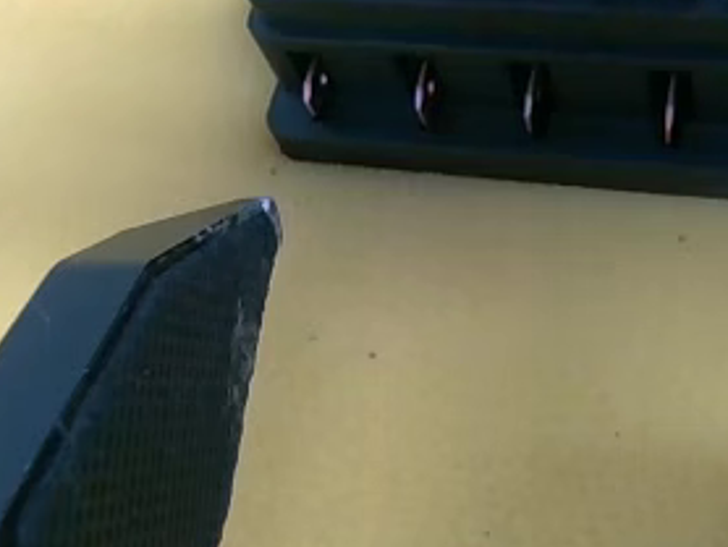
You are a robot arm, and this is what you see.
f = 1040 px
Is point [632, 160] less than 3.9 in away from where the picture was taken?
Answer: nope
Estimate the real-world distance between point [454, 43] and point [11, 399]. Answer in a sentence.
Answer: Between point [454, 43] and point [11, 399], the distance is 2.9 in.
Need depth of point [30, 92] from the camera. Answer in a sentence.
Answer: Point [30, 92] sits 6.2 in from the camera.
Checking: how far is point [511, 299] from point [632, 160]? Answer in a sentence.
Answer: Point [632, 160] lies at a distance from point [511, 299] of about 0.9 in.
From where the camera stands, is point [11, 399] or point [511, 299] closer? Answer in a sentence.
Answer: From the camera's viewpoint, the closer of point [11, 399] and point [511, 299] is point [11, 399].
